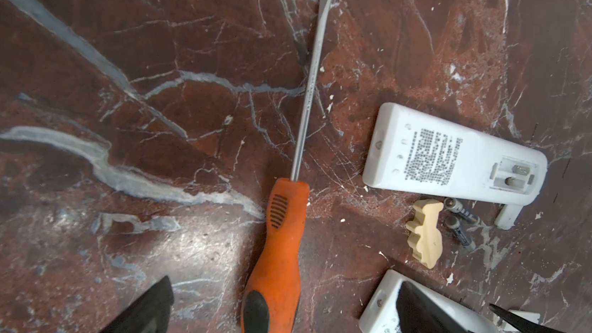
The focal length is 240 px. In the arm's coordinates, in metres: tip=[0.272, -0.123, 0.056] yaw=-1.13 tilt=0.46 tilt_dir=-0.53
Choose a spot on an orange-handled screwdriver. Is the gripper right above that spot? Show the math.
Orange-handled screwdriver: at (273, 285)
Spot straight below the gripper: (247, 236)
Offset right in the picture: about 0.007 m
Offset up in the picture: about -0.015 m
Picture right, in the arm's axes = (cos(yaw), sin(yaw)) = (cos(-1.13), sin(-1.13)) = (0.427, -0.904)
Picture up, in the arm's axes = (-sin(yaw), cos(yaw)) = (0.904, 0.427)
Move = offset right * picture right + offset up * picture up = 0.007 * (0.427, -0.904) + (-0.015) * (0.904, 0.427) = (-0.011, -0.013) m
Target = tip + move = (0.272, -0.123) + (-0.011, -0.013) = (0.261, -0.136) m
Length of the move = sqrt((-0.011)^2 + (-0.013)^2) = 0.017 m
Lined up (within 0.02 m)? 0.017 < 0.02, so yes
